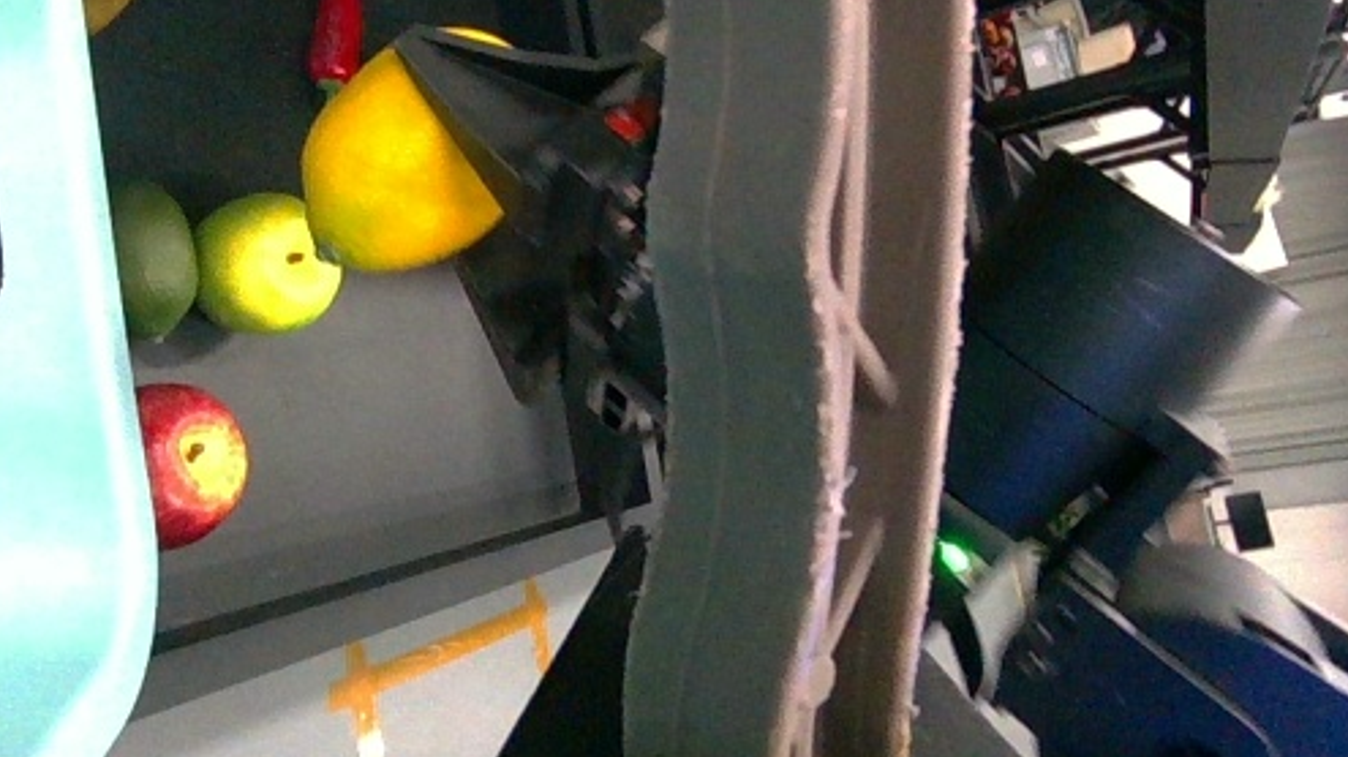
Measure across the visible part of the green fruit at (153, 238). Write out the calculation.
Actual size: about 7.6 cm
Opposite edges: (147, 184), (165, 333)
Apparent size = sqrt((165 - 147)^2 + (333 - 184)^2) = 150 px
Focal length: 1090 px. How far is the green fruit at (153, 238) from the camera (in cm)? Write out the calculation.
Distance = focal length * actual size / apparent size = 1090 * 7.6 / 150 = 55.2 cm
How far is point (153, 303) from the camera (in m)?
0.543
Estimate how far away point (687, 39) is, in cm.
6.7
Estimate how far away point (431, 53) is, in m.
0.254
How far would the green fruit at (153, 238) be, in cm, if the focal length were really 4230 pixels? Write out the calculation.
Distance = focal length * actual size / apparent size = 4230 * 7.6 / 150 = 214.3 cm
